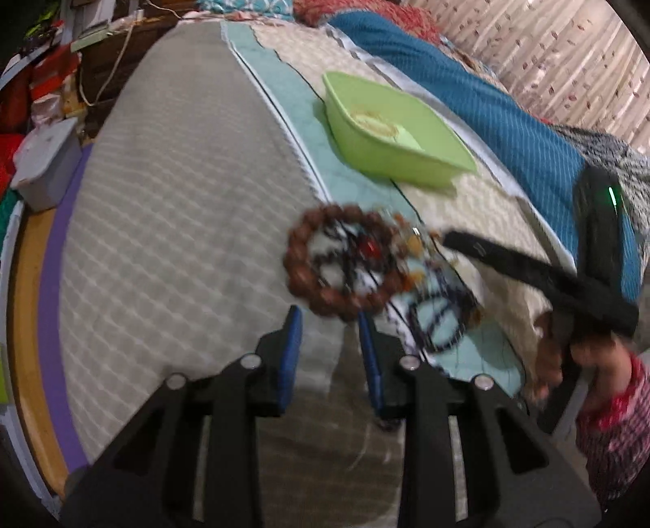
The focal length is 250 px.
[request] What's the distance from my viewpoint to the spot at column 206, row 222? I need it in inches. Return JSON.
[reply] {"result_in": 5.7}
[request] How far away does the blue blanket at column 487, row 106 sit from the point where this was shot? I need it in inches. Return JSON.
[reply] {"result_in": 14.8}
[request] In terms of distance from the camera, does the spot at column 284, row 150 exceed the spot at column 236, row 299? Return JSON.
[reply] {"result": true}
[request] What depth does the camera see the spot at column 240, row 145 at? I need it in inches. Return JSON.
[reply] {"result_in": 7.5}
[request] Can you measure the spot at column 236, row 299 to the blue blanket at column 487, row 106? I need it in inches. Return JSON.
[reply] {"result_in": 22.5}
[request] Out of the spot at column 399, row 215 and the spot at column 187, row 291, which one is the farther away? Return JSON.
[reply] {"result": "spot at column 399, row 215"}
